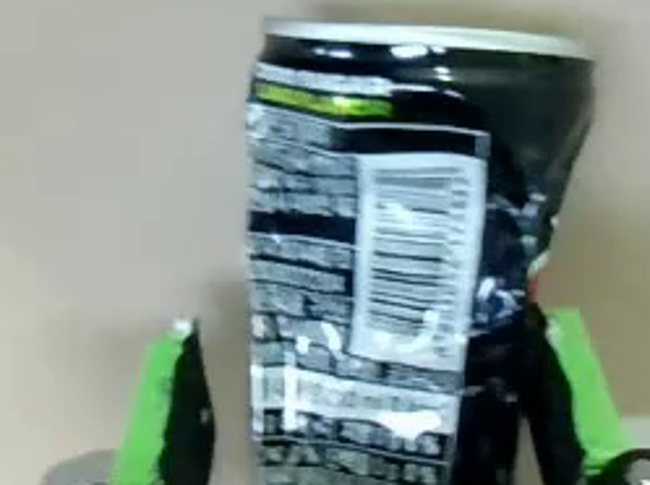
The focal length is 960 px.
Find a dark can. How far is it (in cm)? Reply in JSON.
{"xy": [413, 149], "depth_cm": 12.3}
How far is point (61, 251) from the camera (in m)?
0.183
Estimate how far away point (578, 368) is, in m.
0.126
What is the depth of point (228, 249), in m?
0.177
